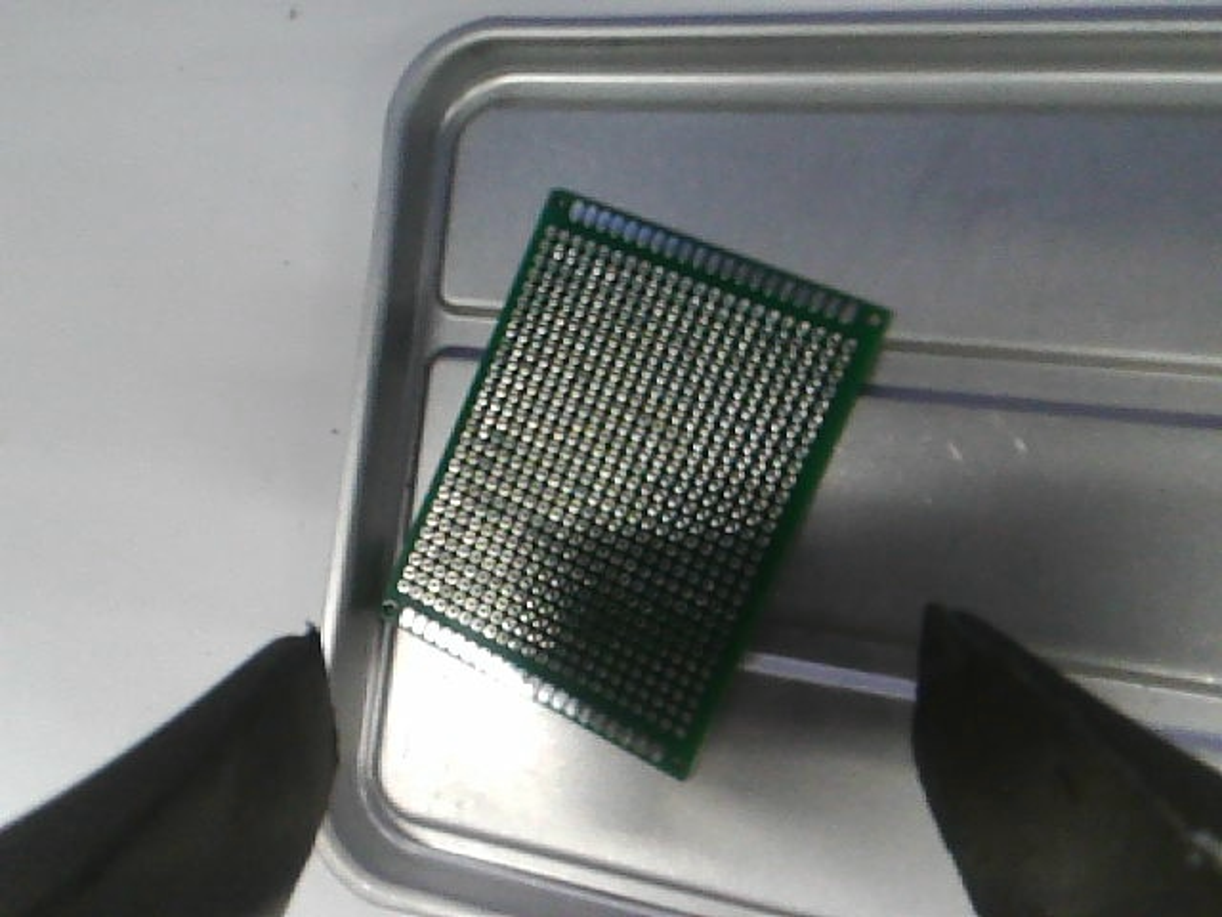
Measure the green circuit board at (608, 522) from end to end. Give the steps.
True span ≈ 8.1 cm
Opposite edges: (535, 697), (723, 250)
Span in pixels = √((723 - 535)² + (697 - 250)²) = 485 px
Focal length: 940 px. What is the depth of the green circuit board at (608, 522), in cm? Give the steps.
Depth = focal length · true span / span in pixels = 940 · 8.1 / 485 = 15.7 cm
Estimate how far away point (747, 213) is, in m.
0.16
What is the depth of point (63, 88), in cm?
19.9
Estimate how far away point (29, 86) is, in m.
0.20
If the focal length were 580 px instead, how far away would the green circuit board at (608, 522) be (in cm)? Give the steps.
Depth = focal length · true span / span in pixels = 580 · 8.1 / 485 = 9.7 cm
